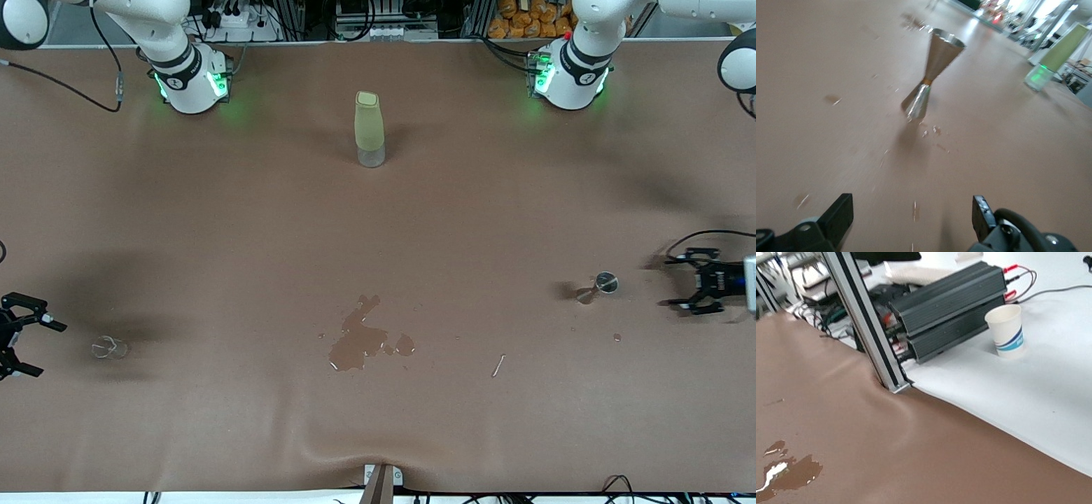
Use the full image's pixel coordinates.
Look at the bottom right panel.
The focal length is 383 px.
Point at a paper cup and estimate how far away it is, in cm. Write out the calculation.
Position in the image: (1005, 331)
Opposite edges: (1002, 306), (1008, 359)
Size in the image = sqrt((1008 - 1002)**2 + (359 - 306)**2) = 53 px
Real size ~ 10.3 cm
Distance = focal length * real size / size in the image = 383 * 10.3 / 53 = 74.4 cm
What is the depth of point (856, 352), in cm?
101.2
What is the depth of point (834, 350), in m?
1.083
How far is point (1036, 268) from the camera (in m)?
1.068
